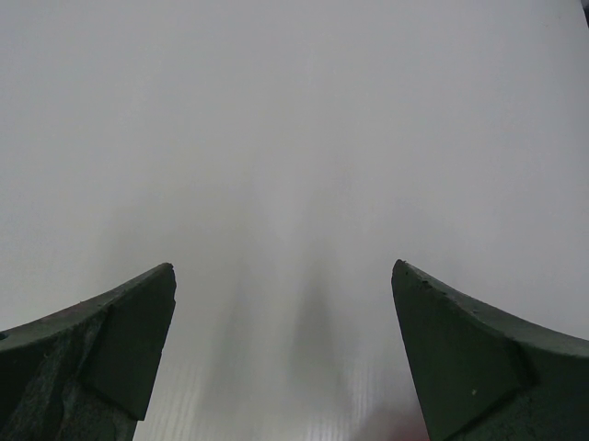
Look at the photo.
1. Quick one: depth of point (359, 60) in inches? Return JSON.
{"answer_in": 13.2}
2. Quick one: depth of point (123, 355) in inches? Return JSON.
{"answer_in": 4.0}
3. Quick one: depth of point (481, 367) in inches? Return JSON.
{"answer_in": 3.2}
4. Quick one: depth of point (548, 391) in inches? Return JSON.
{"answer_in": 2.4}
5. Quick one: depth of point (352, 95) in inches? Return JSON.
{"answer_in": 12.5}
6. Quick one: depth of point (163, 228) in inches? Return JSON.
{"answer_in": 9.9}
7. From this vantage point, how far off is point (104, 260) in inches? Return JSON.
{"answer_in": 9.4}
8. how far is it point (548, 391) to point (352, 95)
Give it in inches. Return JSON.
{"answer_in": 11.5}
